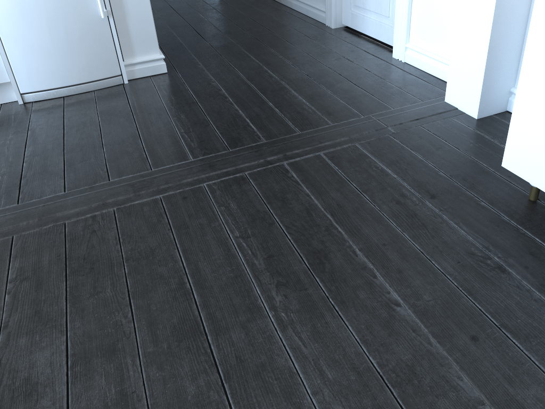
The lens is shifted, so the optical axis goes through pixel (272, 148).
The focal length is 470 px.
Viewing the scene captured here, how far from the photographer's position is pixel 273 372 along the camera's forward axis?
1.13 m

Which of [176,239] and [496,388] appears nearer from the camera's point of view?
[496,388]

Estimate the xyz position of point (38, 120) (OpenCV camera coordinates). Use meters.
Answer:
(-1.26, -0.15, 2.52)

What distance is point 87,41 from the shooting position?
2.70 meters

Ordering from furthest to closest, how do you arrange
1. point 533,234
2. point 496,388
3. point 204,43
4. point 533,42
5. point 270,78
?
point 204,43, point 270,78, point 533,234, point 533,42, point 496,388

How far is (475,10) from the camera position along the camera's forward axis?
2.03 m

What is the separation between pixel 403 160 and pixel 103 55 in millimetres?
1860

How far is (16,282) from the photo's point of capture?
1.46 m

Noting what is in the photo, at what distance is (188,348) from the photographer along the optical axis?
120 centimetres

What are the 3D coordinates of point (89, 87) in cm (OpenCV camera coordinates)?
(-110, -37, 282)

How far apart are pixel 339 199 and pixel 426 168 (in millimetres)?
406

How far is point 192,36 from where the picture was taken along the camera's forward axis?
12.2 ft

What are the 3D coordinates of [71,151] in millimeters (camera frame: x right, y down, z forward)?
(-937, 14, 2180)

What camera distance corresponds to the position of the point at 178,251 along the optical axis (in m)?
1.56

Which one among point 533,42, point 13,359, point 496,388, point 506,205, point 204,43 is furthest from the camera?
point 204,43

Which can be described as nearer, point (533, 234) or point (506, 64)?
point (533, 234)

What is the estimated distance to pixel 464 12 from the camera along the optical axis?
6.85ft

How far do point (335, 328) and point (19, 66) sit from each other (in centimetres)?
232

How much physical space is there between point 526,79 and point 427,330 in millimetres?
809

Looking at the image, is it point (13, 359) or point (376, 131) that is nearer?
point (13, 359)

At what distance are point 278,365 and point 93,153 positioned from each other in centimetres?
140

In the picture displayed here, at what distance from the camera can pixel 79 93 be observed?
2814 mm

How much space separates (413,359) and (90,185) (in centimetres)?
138
